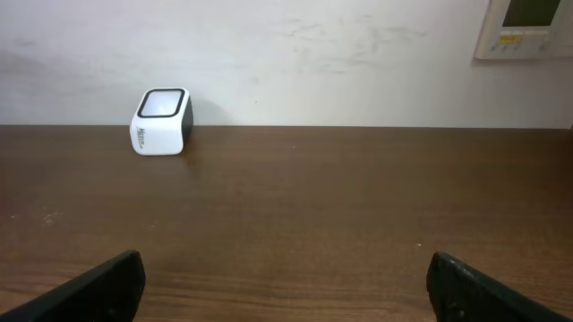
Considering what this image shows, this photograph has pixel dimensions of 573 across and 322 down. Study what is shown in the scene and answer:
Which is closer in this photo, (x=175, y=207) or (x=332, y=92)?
(x=175, y=207)

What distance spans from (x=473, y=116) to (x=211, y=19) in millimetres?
560

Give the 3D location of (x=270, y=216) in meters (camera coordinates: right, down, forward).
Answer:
(-0.017, 0.073, 0.373)

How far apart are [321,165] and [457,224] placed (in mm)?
213

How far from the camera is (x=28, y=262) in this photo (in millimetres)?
312

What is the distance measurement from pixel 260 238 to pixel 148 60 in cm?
44.6

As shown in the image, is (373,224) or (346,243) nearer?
(346,243)

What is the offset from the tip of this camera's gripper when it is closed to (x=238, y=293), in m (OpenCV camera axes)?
(-0.043, 0.093, 0.182)

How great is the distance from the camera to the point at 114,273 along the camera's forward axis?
8.0cm

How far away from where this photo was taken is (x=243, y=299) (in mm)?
272

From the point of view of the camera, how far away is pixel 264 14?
52.4cm

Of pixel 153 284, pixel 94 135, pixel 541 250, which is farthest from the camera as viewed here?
pixel 94 135

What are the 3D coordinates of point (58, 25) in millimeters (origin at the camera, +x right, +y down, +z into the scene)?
(-431, -257, 550)

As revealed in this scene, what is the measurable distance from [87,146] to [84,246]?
0.303 metres

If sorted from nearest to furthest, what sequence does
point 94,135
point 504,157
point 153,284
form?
point 153,284 → point 504,157 → point 94,135

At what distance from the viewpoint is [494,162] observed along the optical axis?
487 millimetres

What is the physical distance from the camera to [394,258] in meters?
0.311

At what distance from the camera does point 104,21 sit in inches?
21.31

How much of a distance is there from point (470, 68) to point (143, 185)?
621 mm

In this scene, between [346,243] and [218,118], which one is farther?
[218,118]

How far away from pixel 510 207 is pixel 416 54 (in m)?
0.314

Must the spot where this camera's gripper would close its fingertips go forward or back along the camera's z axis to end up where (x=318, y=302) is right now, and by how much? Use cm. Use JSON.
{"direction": "forward", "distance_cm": 17.2}

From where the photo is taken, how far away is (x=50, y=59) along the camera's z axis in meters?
0.584

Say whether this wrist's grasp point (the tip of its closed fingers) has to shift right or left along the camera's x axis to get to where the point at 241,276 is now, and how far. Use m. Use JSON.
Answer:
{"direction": "left", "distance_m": 0.043}

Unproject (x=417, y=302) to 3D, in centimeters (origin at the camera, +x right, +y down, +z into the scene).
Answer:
(12.3, 13.2, 26.6)

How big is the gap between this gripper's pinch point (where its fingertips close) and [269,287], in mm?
208

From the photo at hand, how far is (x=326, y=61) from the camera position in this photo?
56.0 centimetres
